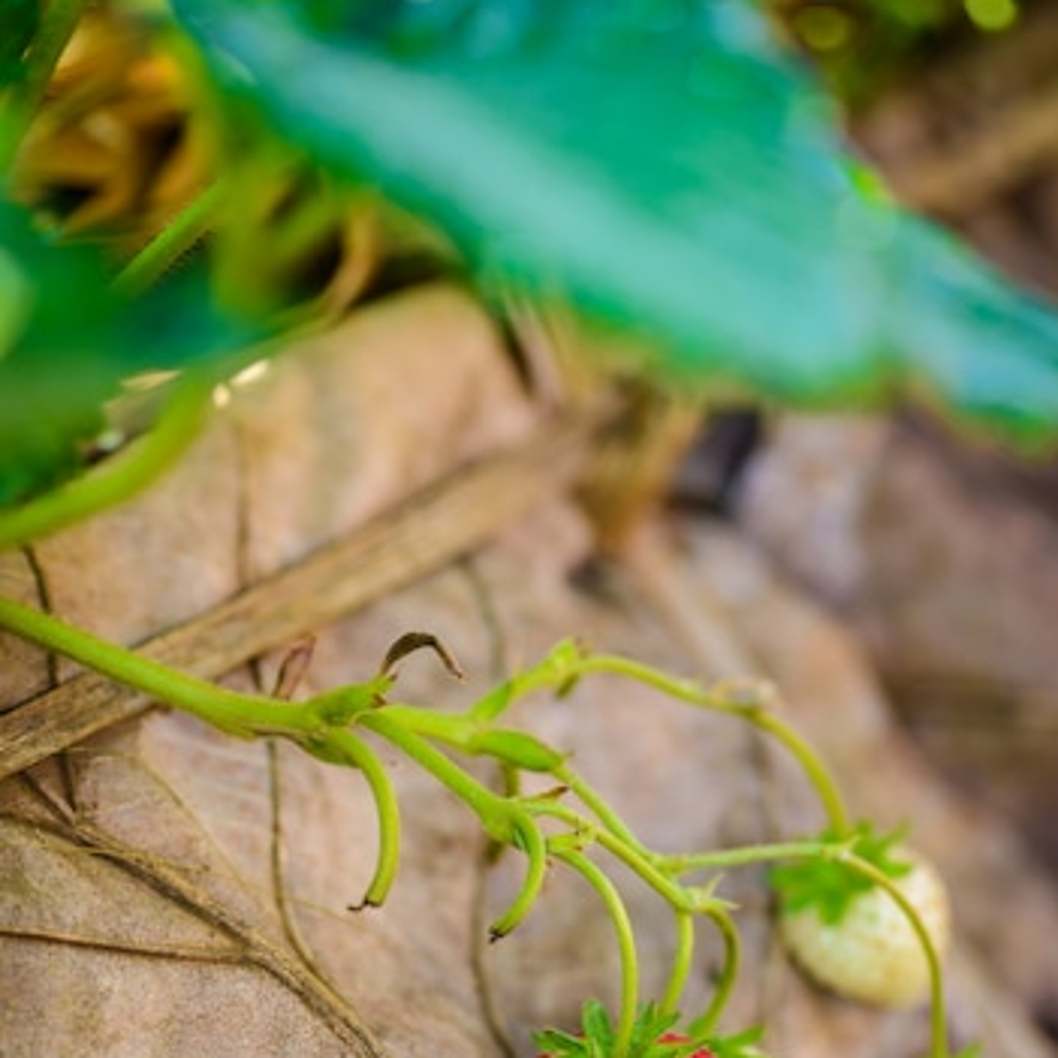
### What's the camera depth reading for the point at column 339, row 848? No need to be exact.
About 290 mm

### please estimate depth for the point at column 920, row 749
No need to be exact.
About 416 mm

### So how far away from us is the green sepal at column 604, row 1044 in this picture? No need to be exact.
About 276 mm

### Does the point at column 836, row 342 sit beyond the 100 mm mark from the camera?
Yes

